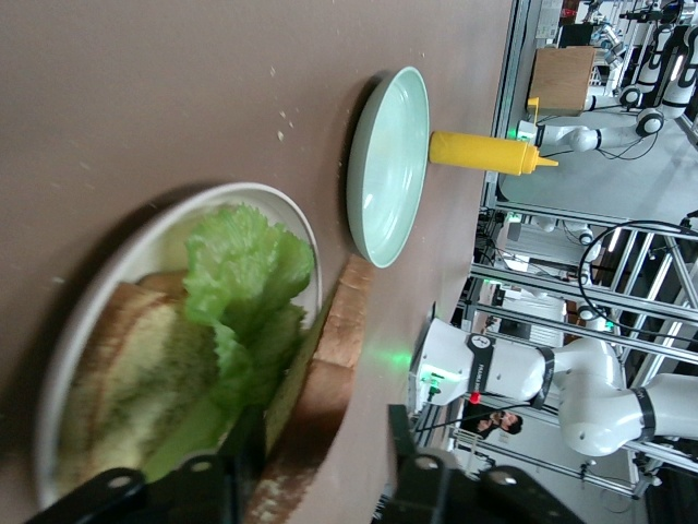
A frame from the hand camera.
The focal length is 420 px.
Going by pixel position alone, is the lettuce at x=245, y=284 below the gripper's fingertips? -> no
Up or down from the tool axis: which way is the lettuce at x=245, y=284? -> up
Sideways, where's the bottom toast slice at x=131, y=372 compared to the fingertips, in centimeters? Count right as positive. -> -8.1
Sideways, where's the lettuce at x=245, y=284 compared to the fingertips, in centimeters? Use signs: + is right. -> -4.1
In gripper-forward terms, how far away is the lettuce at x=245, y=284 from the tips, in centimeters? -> 4.2
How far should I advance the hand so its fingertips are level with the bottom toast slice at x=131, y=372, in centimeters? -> 1.1
